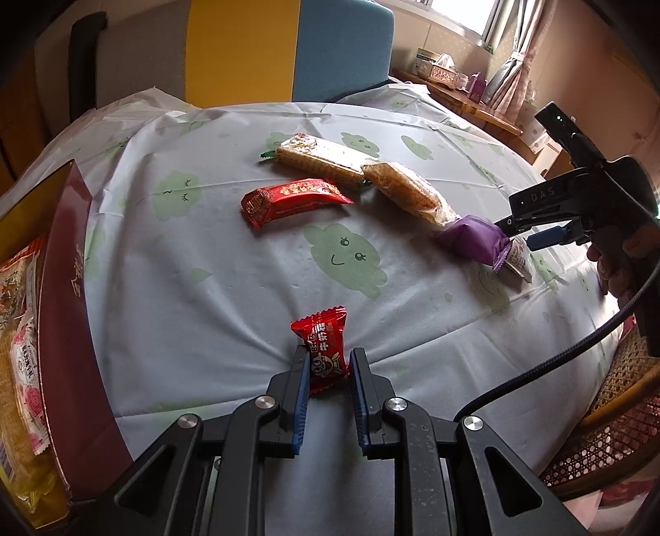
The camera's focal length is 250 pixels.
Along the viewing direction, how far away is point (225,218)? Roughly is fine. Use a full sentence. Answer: Along the camera's viewing axis, point (225,218) is 0.17 m out.
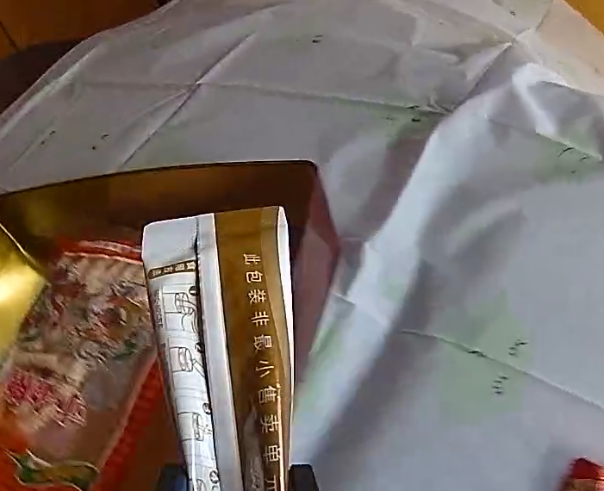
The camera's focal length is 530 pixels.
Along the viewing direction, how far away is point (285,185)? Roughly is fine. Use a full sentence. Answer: Along the camera's viewing axis, point (285,185) is 0.29 m out.
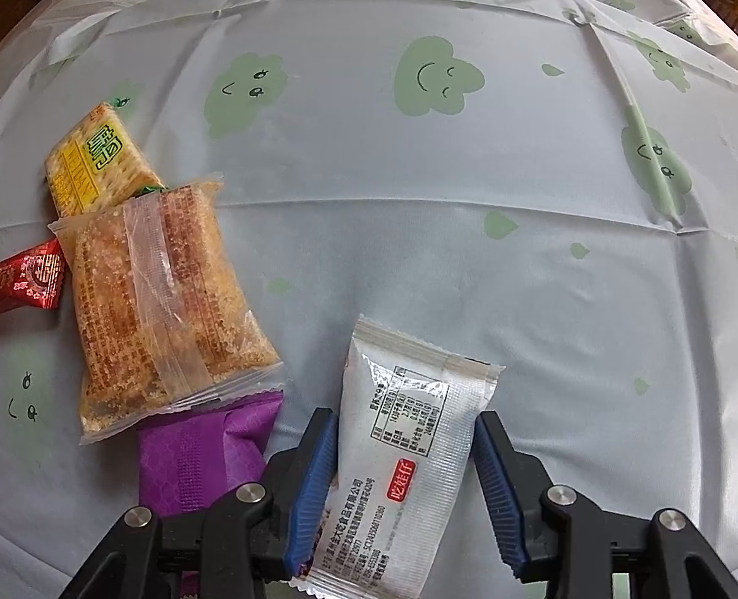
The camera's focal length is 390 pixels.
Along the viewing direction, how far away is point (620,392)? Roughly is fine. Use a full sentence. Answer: Along the camera's viewing axis, point (620,392) is 0.12 m out.
